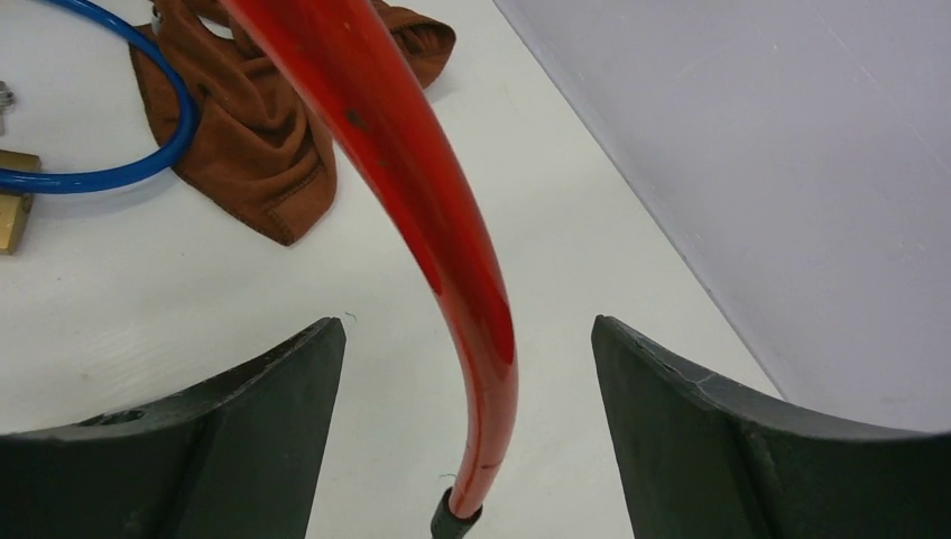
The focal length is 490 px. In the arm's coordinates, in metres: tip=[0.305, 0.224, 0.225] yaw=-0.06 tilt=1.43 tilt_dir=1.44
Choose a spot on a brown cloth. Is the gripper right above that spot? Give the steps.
Brown cloth: at (259, 165)
Going straight down, the gripper lands at: (322, 443)
Error right in the image ~ -0.082 m
Error up in the image ~ 0.191 m
Image right, in the arm's axes = (cos(yaw), sin(yaw)) = (cos(-0.06), sin(-0.06)) = (0.998, -0.060)
Image up, in the arm's axes = (-sin(yaw), cos(yaw)) = (0.060, 0.998)
Move = error right * image right + error up * image up = -0.082 * (0.998, -0.060) + 0.191 * (0.060, 0.998) = (-0.070, 0.196) m
Target = tip + move = (0.305, 0.224) + (-0.070, 0.196) = (0.235, 0.420) m
Length of the move = sqrt((-0.070)**2 + 0.196**2) = 0.208 m
Lined up (within 0.02 m)? 0.208 >= 0.02, so no
